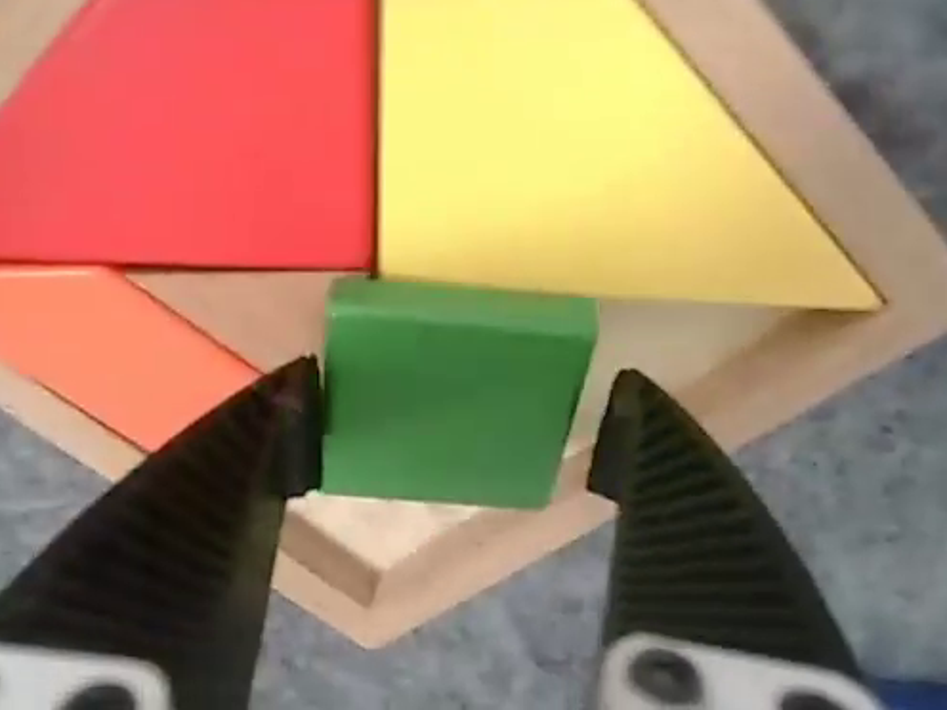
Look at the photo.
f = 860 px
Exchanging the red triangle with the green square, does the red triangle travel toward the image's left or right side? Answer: right
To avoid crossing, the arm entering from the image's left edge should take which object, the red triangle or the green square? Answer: the red triangle
